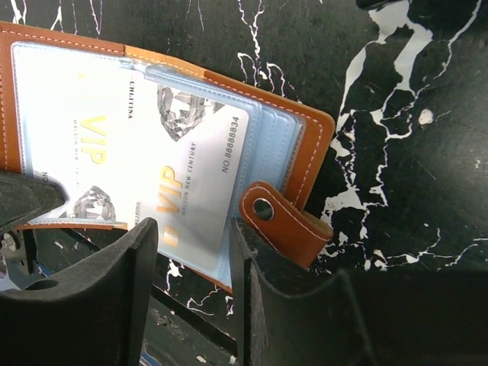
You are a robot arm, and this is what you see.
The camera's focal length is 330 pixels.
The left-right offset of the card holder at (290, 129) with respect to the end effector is 4 centimetres to the right.
